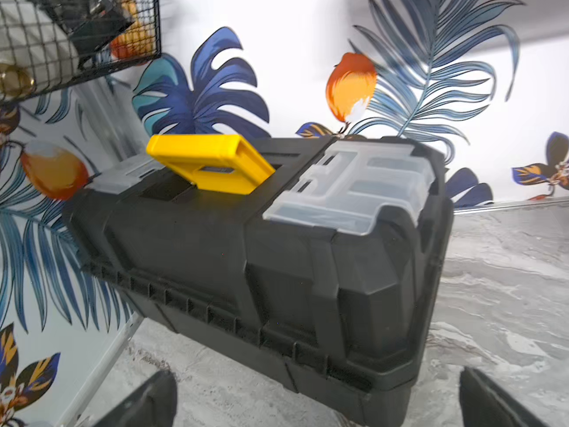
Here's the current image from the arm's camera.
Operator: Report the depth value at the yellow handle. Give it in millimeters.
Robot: around 280 millimetres
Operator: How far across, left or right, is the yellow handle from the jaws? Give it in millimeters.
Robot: 89 millimetres left
